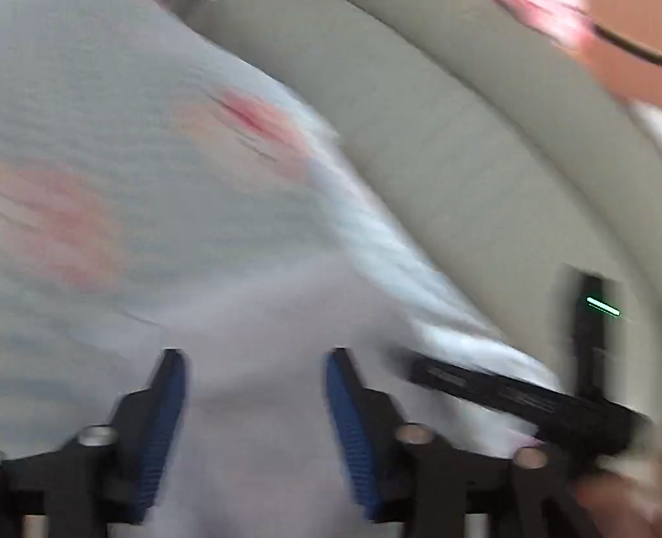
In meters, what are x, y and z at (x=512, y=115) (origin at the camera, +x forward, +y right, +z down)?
(0.609, 0.324, -0.255)

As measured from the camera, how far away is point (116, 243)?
0.904 ft

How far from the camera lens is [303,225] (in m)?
0.41

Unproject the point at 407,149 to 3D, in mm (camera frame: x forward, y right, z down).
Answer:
(645, 132, -198)

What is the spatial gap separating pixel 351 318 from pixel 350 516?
12.4cm

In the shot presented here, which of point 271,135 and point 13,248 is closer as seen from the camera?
point 13,248

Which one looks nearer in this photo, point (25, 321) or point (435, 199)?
point (25, 321)

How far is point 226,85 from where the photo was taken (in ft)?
1.65

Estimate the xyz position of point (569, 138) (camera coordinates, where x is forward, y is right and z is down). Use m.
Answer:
(0.553, 0.405, -0.205)

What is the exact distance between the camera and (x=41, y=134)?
28.0 cm

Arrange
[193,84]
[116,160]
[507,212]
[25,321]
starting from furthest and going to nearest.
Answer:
[507,212] → [193,84] → [116,160] → [25,321]

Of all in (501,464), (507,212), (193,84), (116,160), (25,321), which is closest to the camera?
(501,464)

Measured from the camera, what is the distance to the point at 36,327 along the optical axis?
191 mm

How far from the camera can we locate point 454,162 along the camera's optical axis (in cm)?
61.2

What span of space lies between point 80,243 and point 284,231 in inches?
7.68

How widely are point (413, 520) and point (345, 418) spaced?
0.04 meters

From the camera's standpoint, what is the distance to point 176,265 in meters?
0.30

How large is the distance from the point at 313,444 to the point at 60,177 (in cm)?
28.5

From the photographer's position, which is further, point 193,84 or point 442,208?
point 442,208

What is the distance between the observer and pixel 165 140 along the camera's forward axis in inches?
14.74

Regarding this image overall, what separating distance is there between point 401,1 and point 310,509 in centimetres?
89.7

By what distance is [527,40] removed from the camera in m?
0.58

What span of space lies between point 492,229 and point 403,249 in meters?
0.17
